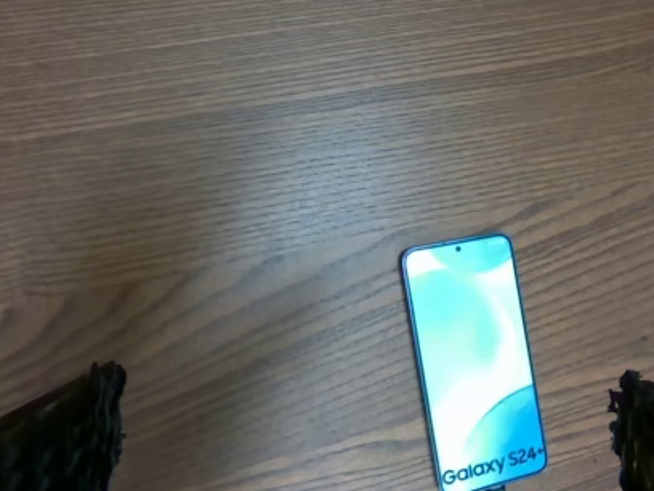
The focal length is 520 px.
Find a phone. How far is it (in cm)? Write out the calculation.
Position in the image: (484, 416)
Edges: (420, 374), (529, 356)
Size in the image = √((529 − 420)² + (374 − 356)²) = 110 px
Actual size ≈ 7.2 cm
Depth = focal length × actual size / size in the image = 520 × 7.2 / 110 = 34.0 cm
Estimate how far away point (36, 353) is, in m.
0.276
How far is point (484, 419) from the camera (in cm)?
32.4
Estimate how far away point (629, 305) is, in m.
0.361
